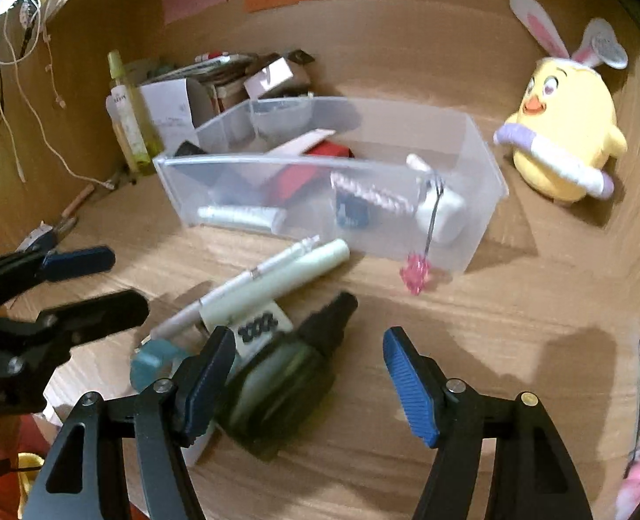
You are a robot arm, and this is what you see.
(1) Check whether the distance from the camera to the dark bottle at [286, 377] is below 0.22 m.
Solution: yes
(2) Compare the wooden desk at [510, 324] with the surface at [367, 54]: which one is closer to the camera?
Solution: wooden desk at [510, 324]
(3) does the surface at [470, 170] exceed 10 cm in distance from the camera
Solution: yes
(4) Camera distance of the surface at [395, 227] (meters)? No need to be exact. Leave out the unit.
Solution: 0.17
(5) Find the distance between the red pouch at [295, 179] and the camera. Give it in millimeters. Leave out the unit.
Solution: 167
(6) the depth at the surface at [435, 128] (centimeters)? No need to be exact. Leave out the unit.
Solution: 24
